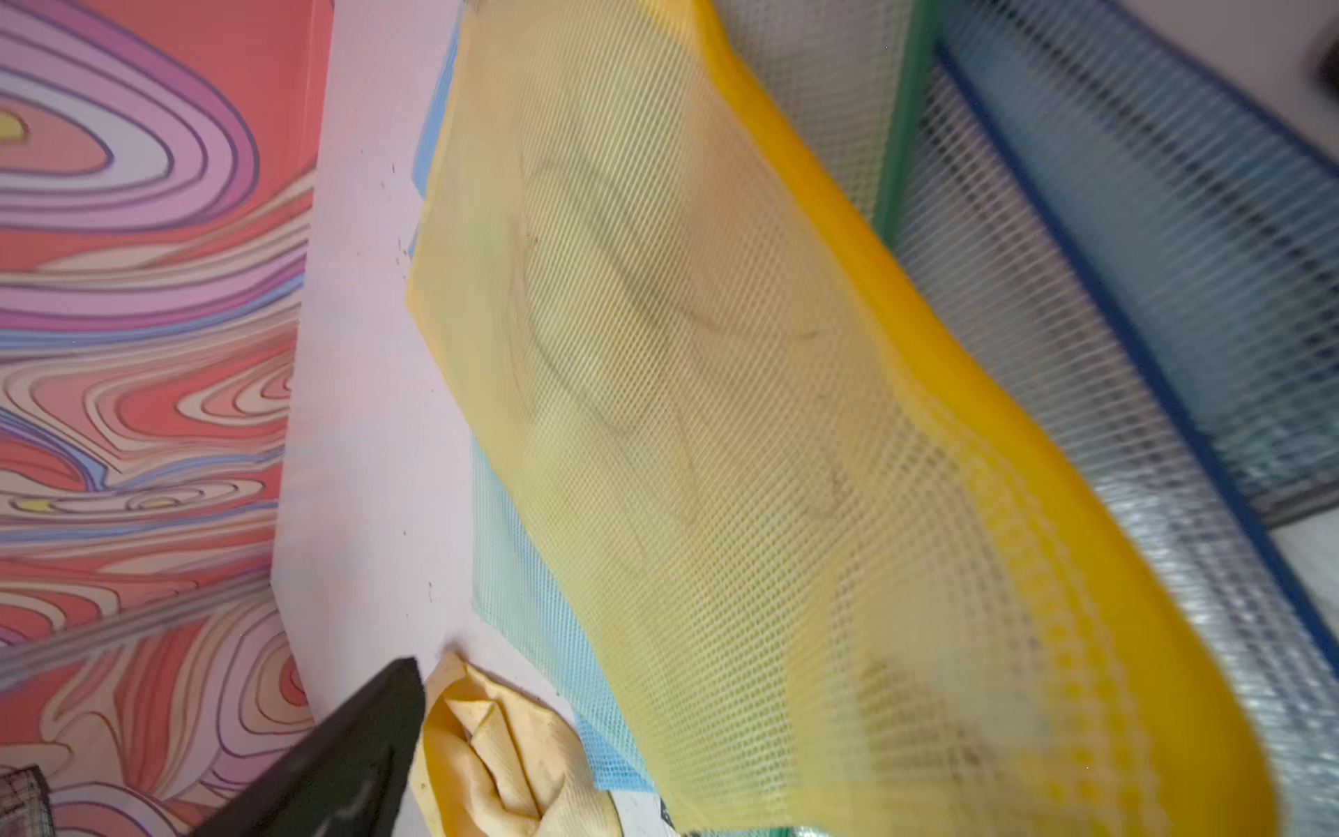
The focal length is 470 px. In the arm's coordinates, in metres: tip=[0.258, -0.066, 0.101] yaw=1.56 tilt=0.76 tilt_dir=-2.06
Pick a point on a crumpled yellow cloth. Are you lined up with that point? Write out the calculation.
Crumpled yellow cloth: at (500, 768)
Going straight down, the gripper lands at: (830, 550)
Gap right in the image ≈ -0.209 m
Gap up in the image ≈ -0.203 m
Image right, in the arm's axes = (cos(yaw), sin(yaw)) = (cos(1.56), sin(1.56)) = (0.011, 1.000)
Image up, in the arm's axes = (-sin(yaw), cos(yaw)) = (-1.000, 0.011)
Move = gap right × image right + gap up × image up = -0.209 × (0.011, 1.000) + (-0.203) × (-1.000, 0.011) = (0.201, -0.211) m
Goal = tip + move = (0.258, -0.066) + (0.201, -0.211) = (0.459, -0.277) m
Distance to move = √(0.201² + (-0.211)²) = 0.291 m
Lined up (within 0.02 m)? 0.291 ≥ 0.02, so no
